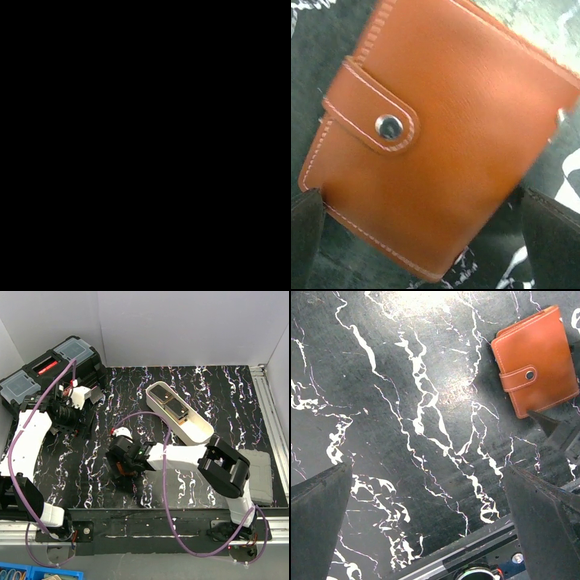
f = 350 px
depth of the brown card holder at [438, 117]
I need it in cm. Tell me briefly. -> Its depth is about 12.7 centimeters.
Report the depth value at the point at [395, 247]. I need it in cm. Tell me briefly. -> Close to 14.2 centimeters.
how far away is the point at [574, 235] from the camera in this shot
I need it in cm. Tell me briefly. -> Approximately 9.7 centimeters.
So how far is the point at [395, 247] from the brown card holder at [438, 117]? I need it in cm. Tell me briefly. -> Close to 5.7 centimeters.
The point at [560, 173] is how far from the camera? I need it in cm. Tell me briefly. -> It's about 15.1 centimeters away.
